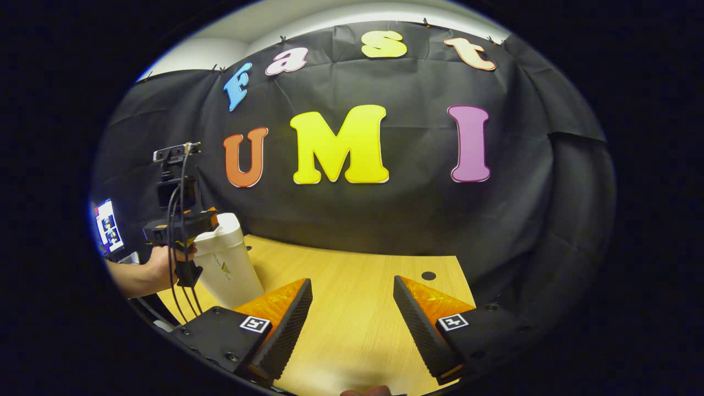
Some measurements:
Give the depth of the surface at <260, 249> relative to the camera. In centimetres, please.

74.1cm

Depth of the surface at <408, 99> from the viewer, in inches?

18.2in

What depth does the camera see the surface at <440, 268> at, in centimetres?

56.1cm

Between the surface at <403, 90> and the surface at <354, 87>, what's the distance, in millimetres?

174mm

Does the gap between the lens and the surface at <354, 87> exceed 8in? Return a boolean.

True

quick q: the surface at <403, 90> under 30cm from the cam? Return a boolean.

False

